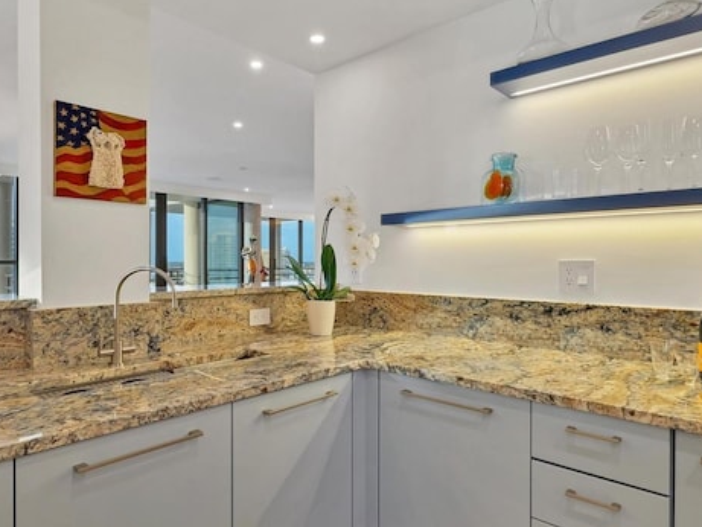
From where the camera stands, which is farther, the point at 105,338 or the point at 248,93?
the point at 248,93

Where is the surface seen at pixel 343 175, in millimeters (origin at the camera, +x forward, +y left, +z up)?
(2652, 50, 477)

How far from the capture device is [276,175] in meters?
7.05

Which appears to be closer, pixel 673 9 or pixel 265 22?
pixel 673 9

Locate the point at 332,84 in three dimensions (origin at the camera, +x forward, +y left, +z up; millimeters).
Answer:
(2699, 110, 993)

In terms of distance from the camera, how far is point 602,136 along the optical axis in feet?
5.90

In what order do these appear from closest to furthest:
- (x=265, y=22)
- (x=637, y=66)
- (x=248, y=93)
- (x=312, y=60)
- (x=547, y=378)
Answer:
(x=547, y=378) < (x=637, y=66) < (x=265, y=22) < (x=312, y=60) < (x=248, y=93)

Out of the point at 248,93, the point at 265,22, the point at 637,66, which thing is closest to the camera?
the point at 637,66

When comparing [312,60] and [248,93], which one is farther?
[248,93]

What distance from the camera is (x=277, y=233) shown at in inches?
444

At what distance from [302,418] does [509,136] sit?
142 cm

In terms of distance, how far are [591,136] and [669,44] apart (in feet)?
1.12

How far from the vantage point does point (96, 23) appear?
64.1 inches

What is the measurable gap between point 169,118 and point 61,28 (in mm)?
2633

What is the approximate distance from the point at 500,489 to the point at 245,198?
813 cm

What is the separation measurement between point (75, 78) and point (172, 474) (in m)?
1.32

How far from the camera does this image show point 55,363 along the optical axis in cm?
149

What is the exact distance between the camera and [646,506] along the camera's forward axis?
1.18 metres

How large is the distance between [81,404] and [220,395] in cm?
33

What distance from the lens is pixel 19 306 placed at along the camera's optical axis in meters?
1.45

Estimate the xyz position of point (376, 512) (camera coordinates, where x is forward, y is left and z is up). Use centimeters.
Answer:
(165, -8, -84)

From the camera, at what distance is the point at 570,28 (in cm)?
194

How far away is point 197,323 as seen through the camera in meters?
1.97
